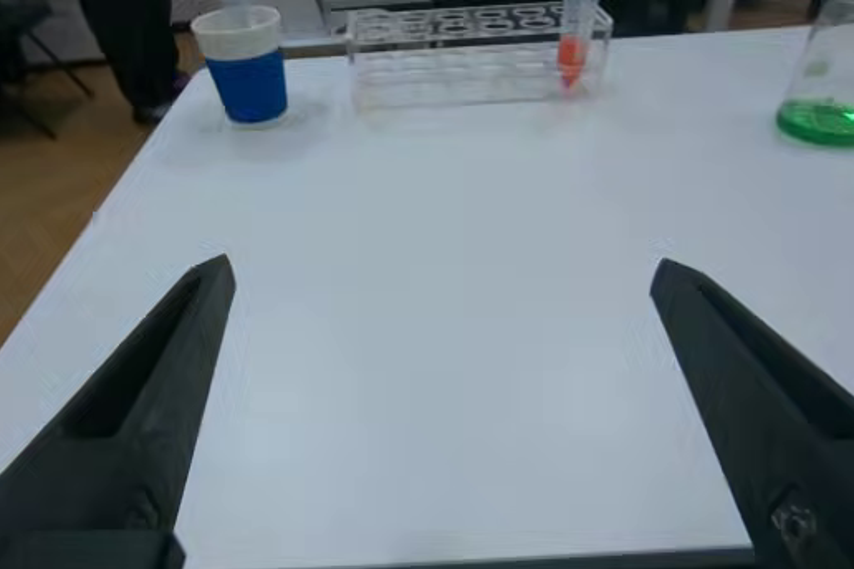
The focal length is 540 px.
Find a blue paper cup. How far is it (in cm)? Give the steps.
Location: (235, 32)
Edge pixels: (209, 68), (282, 61)
Apparent size = √((282 - 209)² + (68 - 61)²) = 73 px
True size ≈ 6.3 cm
Depth = focal length × true size / apparent size = 540 × 6.3 / 73 = 46.6 cm
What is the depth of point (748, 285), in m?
0.319
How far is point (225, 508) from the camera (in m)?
0.236
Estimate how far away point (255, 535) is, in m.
0.227
